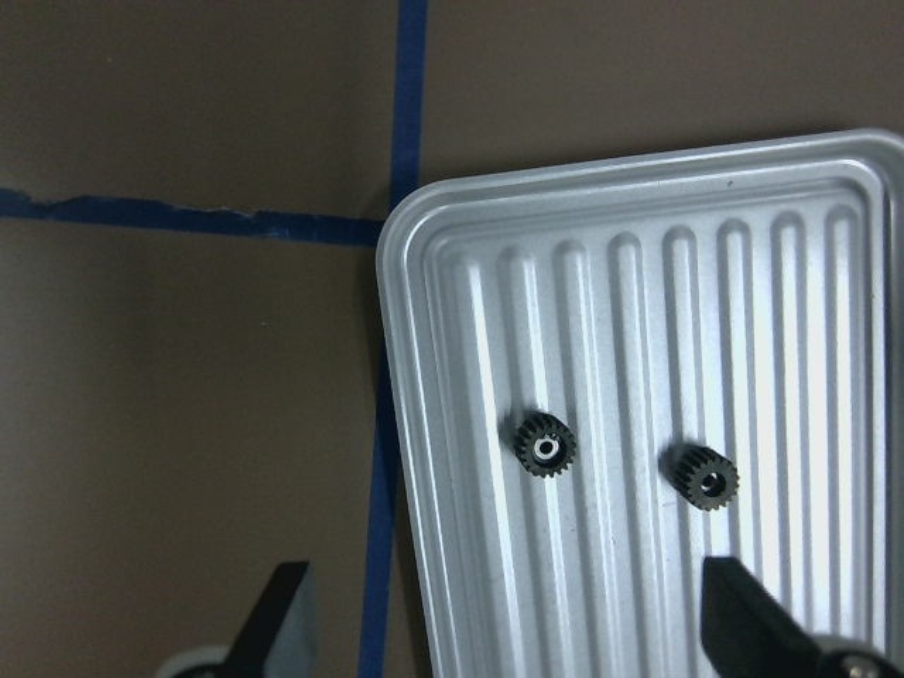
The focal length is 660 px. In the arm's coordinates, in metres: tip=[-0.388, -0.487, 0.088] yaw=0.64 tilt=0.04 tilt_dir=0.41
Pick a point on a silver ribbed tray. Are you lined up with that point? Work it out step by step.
Silver ribbed tray: at (791, 226)
Spot straight below the gripper: (476, 458)
Gap right in the image ≈ 0.118 m
Gap up in the image ≈ 0.087 m
Image right, in the arm's axes = (cos(yaw), sin(yaw)) = (cos(0.64), sin(0.64)) = (0.802, 0.597)
Image up, in the arm's axes = (-sin(yaw), cos(yaw)) = (-0.597, 0.802)
Move = gap right · image right + gap up · image up = 0.118 · (0.802, 0.597) + 0.087 · (-0.597, 0.802) = (0.043, 0.140) m
Goal = tip + move = (-0.388, -0.487) + (0.043, 0.140) = (-0.345, -0.347) m
Distance to move = √(0.043² + 0.140²) = 0.146 m
Lined up (within 0.02 m)? 0.146 ≥ 0.02, so no
